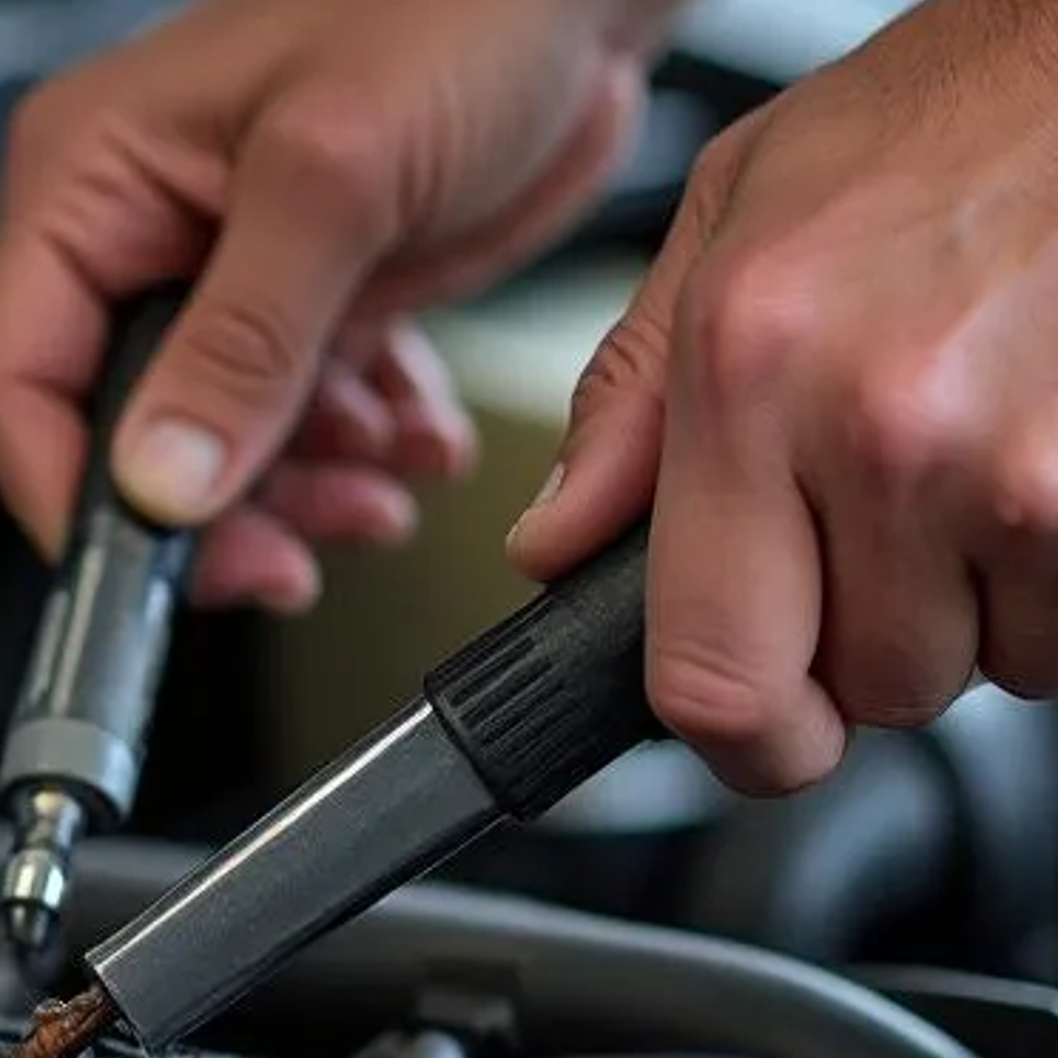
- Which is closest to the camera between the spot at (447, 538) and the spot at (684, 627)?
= spot at (684, 627)
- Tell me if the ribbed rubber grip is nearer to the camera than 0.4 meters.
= no
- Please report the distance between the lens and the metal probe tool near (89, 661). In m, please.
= 0.870
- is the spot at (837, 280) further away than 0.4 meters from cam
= yes
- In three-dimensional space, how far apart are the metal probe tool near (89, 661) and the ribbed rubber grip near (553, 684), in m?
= 0.104
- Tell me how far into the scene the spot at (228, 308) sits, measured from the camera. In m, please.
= 0.897
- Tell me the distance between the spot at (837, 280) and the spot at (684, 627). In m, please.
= 0.049
